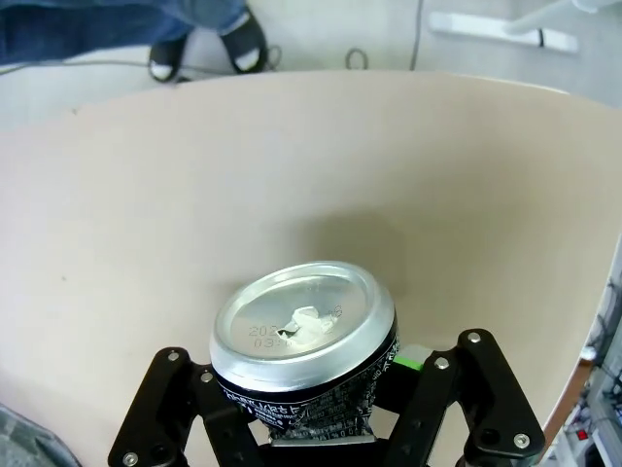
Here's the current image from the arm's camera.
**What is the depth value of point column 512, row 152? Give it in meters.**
I'd estimate 0.117 meters.

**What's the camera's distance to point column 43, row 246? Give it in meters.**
0.171 meters from the camera.

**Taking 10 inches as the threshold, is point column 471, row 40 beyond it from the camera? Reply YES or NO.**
YES.

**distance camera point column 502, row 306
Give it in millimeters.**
Roughly 140 millimeters.

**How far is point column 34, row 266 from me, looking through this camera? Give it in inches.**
About 7.1 inches.

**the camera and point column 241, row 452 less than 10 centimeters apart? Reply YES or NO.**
YES.

